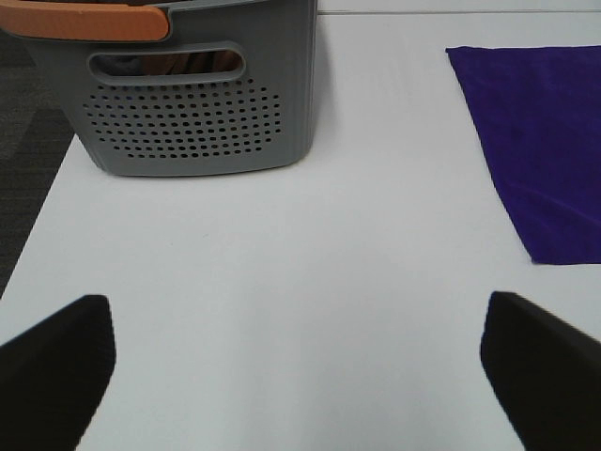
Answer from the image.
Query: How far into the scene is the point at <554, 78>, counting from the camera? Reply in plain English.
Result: 0.570 metres.
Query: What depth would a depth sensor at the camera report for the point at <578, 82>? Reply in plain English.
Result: That's 0.563 metres.
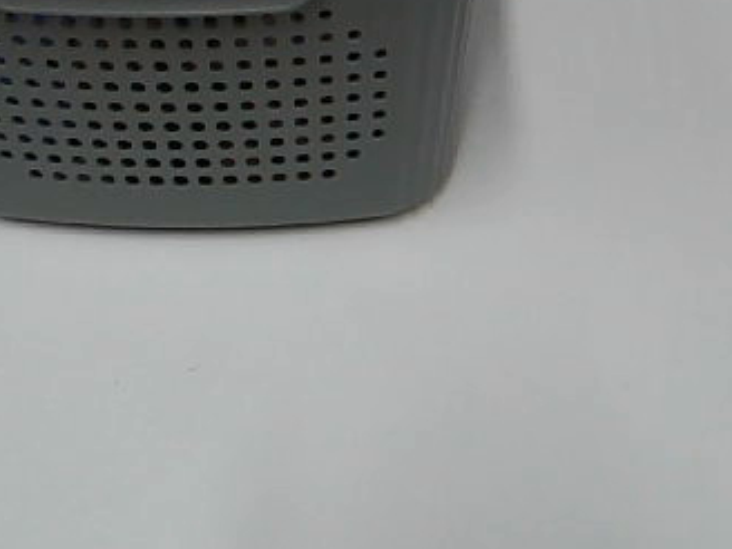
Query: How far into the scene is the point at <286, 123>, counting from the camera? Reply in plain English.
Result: 0.429 metres.
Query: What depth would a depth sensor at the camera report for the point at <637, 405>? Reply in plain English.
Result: That's 0.428 metres.
